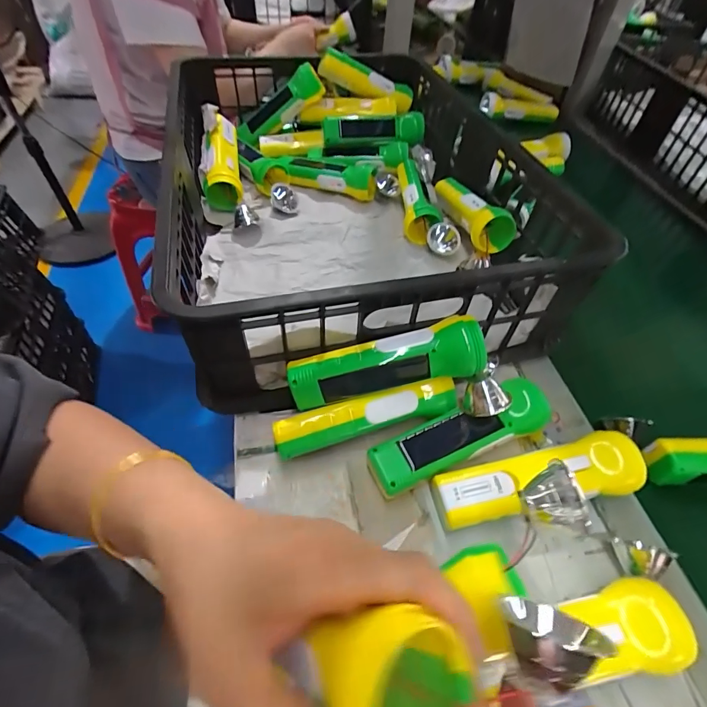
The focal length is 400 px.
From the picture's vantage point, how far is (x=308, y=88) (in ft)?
2.210

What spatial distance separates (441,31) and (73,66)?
1.811 metres

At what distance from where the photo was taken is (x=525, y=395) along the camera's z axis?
0.360 meters

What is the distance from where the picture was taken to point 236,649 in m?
0.149

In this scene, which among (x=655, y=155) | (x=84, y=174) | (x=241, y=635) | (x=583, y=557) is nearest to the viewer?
(x=241, y=635)

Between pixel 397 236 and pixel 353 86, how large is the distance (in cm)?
33.1

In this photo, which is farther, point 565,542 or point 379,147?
point 379,147

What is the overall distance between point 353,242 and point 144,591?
0.449 meters

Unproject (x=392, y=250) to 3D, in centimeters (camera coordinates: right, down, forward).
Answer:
(5.4, -14.1, 54.0)

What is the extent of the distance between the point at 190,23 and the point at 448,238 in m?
0.583

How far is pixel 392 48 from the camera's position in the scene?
0.761 metres

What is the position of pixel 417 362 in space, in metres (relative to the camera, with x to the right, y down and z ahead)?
(0.065, 0.009, 0.399)

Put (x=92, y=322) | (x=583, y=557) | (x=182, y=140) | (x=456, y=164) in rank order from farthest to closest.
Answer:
(x=92, y=322)
(x=456, y=164)
(x=182, y=140)
(x=583, y=557)

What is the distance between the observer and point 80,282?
1465 mm

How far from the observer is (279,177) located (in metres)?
0.591

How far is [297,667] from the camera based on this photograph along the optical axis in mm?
163

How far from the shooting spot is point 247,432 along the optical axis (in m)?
0.376

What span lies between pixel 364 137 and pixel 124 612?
2.203 ft

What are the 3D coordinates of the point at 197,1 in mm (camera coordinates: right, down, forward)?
(-261, -588, 664)

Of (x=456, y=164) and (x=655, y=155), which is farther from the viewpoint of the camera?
(x=655, y=155)

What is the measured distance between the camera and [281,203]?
22.42 inches

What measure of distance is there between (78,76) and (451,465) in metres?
2.692

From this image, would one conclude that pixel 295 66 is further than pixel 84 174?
No
